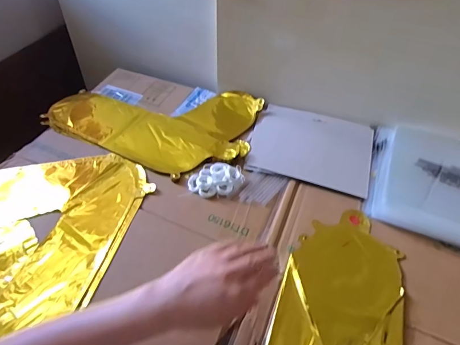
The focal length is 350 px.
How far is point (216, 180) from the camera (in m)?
0.574
